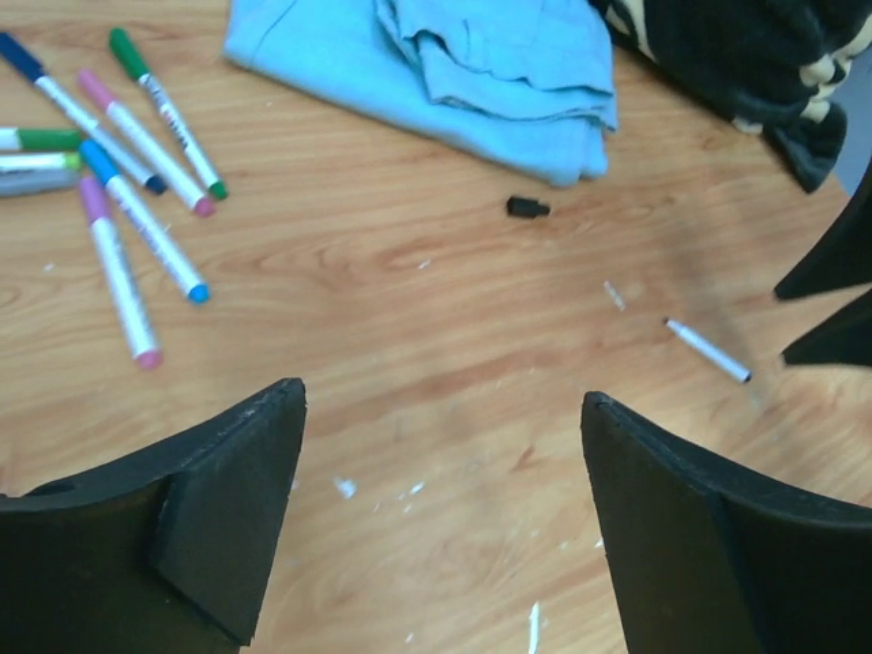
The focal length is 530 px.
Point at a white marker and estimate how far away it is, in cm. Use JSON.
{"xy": [725, 361], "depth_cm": 42.3}
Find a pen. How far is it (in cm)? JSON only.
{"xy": [165, 248], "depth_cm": 31.1}
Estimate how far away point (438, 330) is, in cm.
35.9
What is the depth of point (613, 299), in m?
0.420
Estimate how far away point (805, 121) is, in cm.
56.1
